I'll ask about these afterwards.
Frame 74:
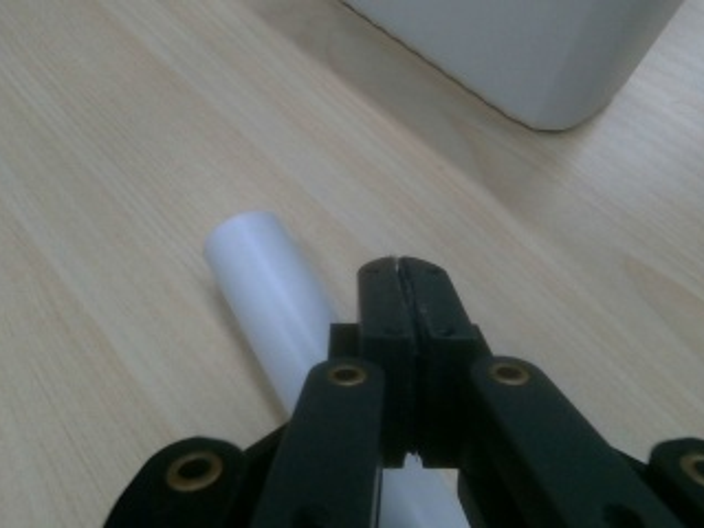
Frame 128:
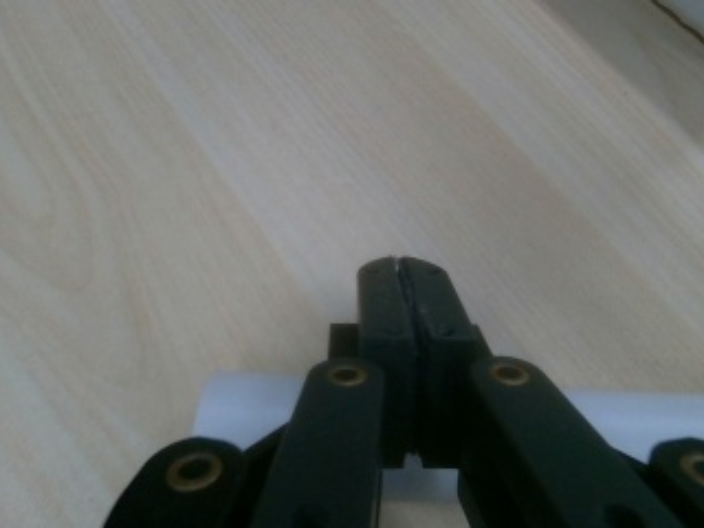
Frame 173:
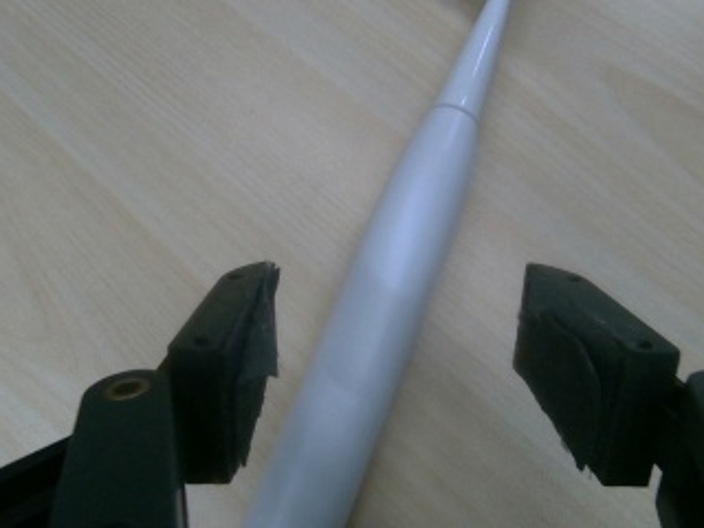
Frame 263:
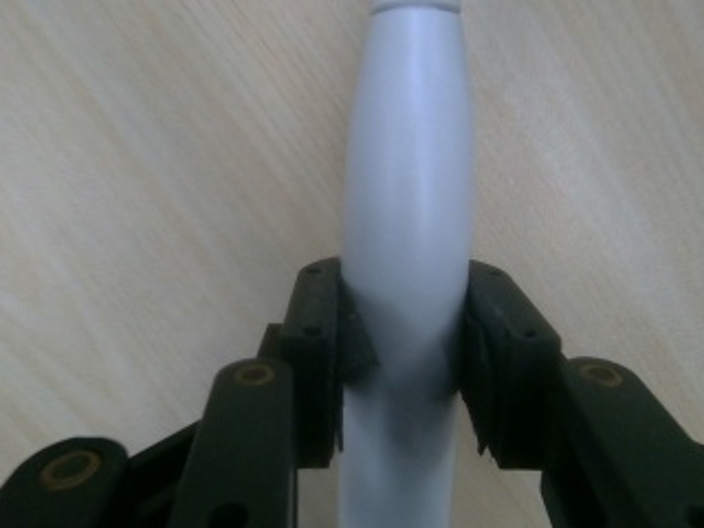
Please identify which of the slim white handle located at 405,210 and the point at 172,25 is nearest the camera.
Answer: The slim white handle located at 405,210.
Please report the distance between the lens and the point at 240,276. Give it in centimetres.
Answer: Around 13.0 cm.
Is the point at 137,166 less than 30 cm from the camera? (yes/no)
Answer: Yes.
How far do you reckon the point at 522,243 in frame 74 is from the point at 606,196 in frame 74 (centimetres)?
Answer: Around 4.3 cm.
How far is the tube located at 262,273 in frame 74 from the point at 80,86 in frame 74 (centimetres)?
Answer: Around 12.9 cm.
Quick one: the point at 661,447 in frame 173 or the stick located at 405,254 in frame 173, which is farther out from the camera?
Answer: The stick located at 405,254 in frame 173.
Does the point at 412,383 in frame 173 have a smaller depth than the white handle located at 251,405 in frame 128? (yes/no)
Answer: No.
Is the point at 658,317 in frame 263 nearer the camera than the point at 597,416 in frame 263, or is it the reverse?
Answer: The point at 597,416 in frame 263.
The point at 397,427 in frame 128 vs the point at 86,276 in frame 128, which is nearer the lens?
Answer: The point at 397,427 in frame 128.
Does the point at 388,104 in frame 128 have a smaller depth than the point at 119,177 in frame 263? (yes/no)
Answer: No.
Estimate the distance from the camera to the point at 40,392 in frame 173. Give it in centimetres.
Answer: Around 15.3 cm.
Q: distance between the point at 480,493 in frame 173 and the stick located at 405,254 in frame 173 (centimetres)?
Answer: Around 7.3 cm.
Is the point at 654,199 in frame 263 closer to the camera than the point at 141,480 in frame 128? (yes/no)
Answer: No.
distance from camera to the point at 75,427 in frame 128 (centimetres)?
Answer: Around 11.7 cm.
